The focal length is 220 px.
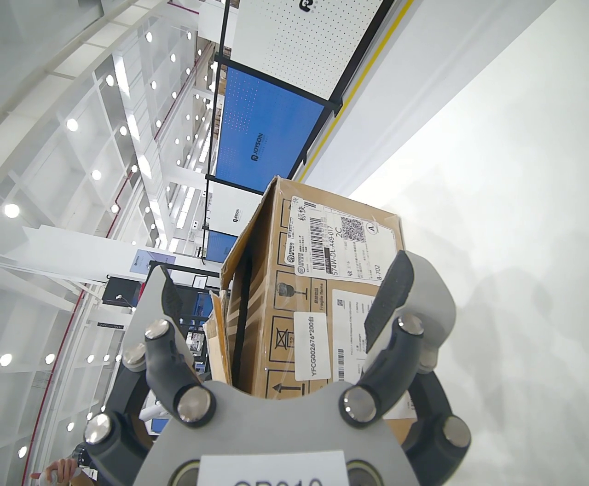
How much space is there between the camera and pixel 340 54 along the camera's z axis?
1.72 meters

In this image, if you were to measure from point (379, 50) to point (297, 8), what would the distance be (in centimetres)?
68.0

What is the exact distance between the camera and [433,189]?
0.777ft

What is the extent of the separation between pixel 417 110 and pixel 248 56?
1.49 m

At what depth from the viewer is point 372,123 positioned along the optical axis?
1.51m

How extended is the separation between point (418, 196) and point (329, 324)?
18.6 cm

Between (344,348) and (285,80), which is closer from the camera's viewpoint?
(344,348)

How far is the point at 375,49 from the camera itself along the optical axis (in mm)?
1630

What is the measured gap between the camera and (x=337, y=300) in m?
0.20

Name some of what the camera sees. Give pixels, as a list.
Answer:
- white label (273, 470)

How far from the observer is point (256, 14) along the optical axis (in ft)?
4.94

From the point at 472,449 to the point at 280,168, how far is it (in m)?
2.99

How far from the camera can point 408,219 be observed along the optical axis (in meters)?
0.26

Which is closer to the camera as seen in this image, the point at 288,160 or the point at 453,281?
the point at 453,281

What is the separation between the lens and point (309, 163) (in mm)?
2627

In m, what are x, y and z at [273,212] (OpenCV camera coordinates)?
(-0.013, -0.029, 0.212)

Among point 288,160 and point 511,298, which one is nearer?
point 511,298

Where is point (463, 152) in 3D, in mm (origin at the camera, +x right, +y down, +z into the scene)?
(178, -93, 209)
